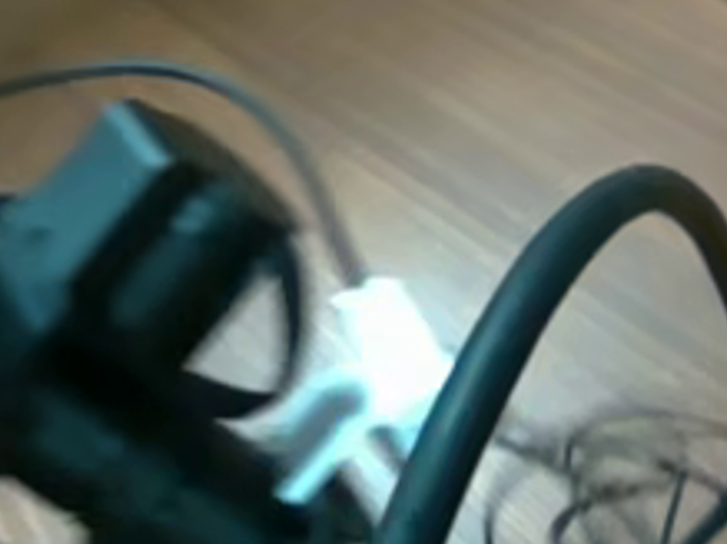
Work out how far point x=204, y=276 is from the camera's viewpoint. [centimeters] approx. 31.6 centimeters
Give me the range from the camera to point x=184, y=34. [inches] approx. 34.5 inches
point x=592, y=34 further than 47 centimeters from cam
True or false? true
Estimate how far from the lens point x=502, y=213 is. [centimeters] approx. 69.7 centimeters
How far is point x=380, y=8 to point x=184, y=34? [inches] approx. 6.3 inches
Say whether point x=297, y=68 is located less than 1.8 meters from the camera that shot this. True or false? true
